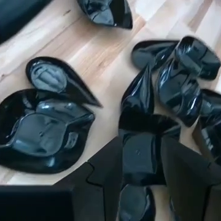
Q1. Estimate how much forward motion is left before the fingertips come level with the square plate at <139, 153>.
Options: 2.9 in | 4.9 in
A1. 4.9 in

